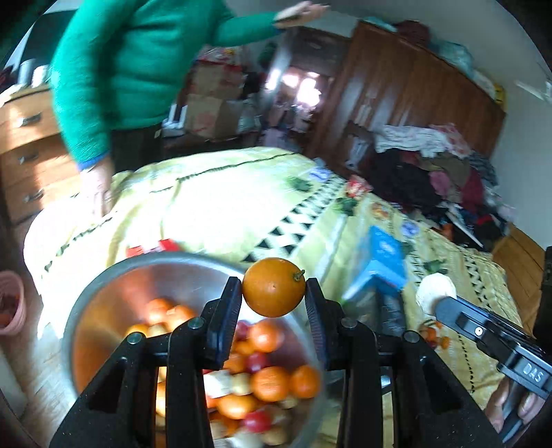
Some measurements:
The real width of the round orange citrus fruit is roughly 3.6 centimeters.
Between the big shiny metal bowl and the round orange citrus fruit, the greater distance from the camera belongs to the big shiny metal bowl.
